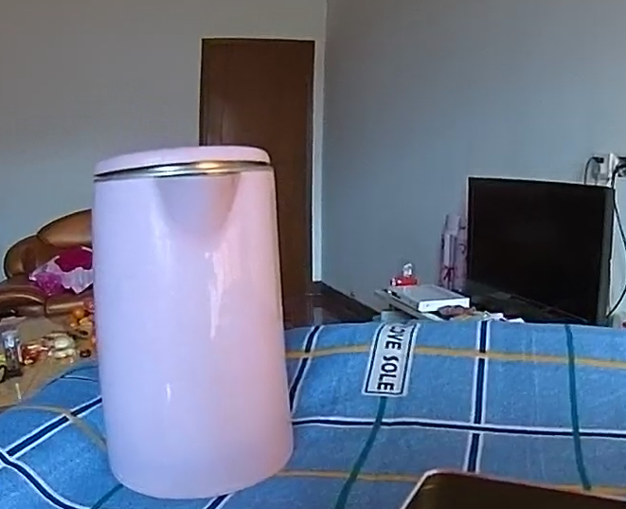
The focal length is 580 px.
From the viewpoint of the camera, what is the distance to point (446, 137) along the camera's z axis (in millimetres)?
2766

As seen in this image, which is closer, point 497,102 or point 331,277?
point 497,102

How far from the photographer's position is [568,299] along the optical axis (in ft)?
5.598

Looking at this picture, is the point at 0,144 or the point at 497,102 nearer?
the point at 497,102

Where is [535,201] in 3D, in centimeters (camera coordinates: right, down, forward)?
(73.5, -20.1, 185.4)

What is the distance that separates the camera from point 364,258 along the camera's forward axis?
3850 millimetres

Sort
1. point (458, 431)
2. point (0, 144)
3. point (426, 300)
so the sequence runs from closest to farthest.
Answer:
point (458, 431) < point (426, 300) < point (0, 144)

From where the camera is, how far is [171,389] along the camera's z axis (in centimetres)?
33.9

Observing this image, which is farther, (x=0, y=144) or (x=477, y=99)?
(x=0, y=144)

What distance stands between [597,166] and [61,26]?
3748 millimetres

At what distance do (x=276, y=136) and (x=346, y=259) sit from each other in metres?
1.153

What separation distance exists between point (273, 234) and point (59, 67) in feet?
13.645

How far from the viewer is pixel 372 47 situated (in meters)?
3.599

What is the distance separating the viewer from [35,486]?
12.86 inches

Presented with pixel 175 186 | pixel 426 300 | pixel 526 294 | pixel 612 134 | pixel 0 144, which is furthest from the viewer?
pixel 0 144

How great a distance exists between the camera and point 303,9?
4370 millimetres

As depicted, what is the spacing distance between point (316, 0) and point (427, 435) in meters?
4.553

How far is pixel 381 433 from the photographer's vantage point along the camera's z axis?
1.362 feet

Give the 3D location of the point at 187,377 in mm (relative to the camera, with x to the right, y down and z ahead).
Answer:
(-77, 71, 341)

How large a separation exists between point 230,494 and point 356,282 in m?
3.668

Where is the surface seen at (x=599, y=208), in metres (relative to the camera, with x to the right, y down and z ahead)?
(0.827, -0.169, 1.560)

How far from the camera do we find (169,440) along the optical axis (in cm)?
34.1

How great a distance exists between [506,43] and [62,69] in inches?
121.66
